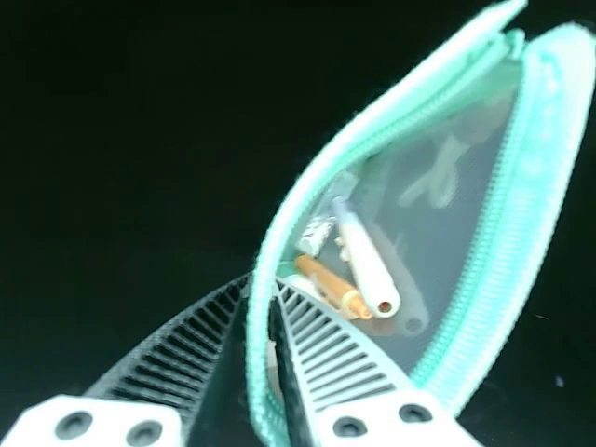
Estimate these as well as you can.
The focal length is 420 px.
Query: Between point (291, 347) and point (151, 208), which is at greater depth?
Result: point (151, 208)
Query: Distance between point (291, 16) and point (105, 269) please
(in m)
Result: approximately 0.213 m
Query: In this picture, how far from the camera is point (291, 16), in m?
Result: approximately 0.277 m
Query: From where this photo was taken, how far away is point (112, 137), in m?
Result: approximately 0.292 m
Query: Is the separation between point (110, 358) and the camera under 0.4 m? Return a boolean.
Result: true
